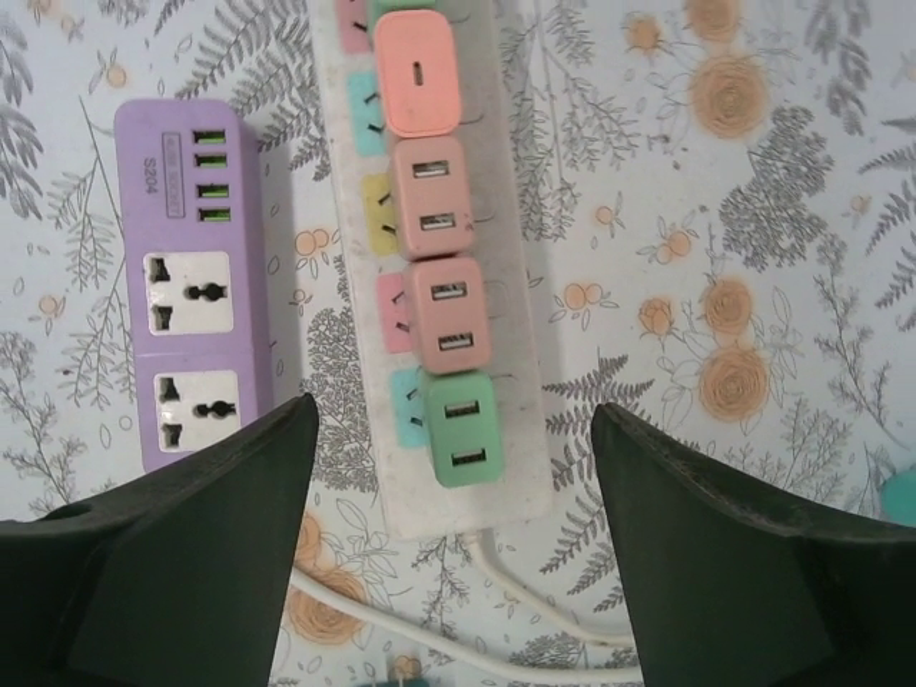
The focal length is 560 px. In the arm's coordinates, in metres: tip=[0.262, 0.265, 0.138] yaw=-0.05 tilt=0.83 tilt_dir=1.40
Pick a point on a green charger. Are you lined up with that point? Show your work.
Green charger: pixel (460, 401)
Going straight down, the gripper lands at: (437, 388)
Gap right in the image: about 0.008 m
Gap up in the image: about -0.005 m
Image right, in the arm's axes = (cos(yaw), sin(yaw)) = (cos(-0.05), sin(-0.05)) = (0.999, -0.050)
Image up, in the arm's axes = (-sin(yaw), cos(yaw)) = (0.050, 0.999)
Move = gap right * image right + gap up * image up = 0.008 * (0.999, -0.050) + (-0.005) * (0.050, 0.999) = (0.008, -0.005) m
New position = tip + move = (0.262, 0.265) + (0.008, -0.005) = (0.270, 0.260) m
Length of the move = sqrt(0.008^2 + (-0.005)^2) = 0.009 m
Lined up (within 0.02 m)? 0.009 < 0.02, so yes
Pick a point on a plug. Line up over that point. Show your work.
Plug: pixel (431, 186)
Going straight down, the gripper lands at: (437, 388)
Gap right in the image: about -0.003 m
Gap up in the image: about 0.071 m
Image right, in the arm's axes = (cos(yaw), sin(yaw)) = (cos(-0.05), sin(-0.05)) = (0.999, -0.050)
Image up, in the arm's axes = (-sin(yaw), cos(yaw)) = (0.050, 0.999)
Move = gap right * image right + gap up * image up = -0.003 * (0.999, -0.050) + 0.071 * (0.050, 0.999) = (0.001, 0.071) m
New position = tip + move = (0.262, 0.265) + (0.001, 0.071) = (0.263, 0.336) m
Length of the move = sqrt(0.001^2 + 0.071^2) = 0.071 m
Lined up before the move (within 0.02 m)? 0.071 >= 0.02, so no
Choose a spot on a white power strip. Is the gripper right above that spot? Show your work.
White power strip: pixel (421, 508)
Going straight down, the gripper lands at: (437, 388)
Gap right in the image: about -0.002 m
Gap up in the image: about -0.060 m
Image right, in the arm's axes = (cos(yaw), sin(yaw)) = (cos(-0.05), sin(-0.05)) = (0.999, -0.050)
Image up, in the arm's axes = (-sin(yaw), cos(yaw)) = (0.050, 0.999)
Move = gap right * image right + gap up * image up = -0.002 * (0.999, -0.050) + (-0.060) * (0.050, 0.999) = (-0.005, -0.060) m
New position = tip + move = (0.262, 0.265) + (-0.005, -0.060) = (0.257, 0.205) m
Length of the move = sqrt((-0.005)^2 + (-0.060)^2) = 0.060 m
Lined up (within 0.02 m)? 0.060 >= 0.02, so no
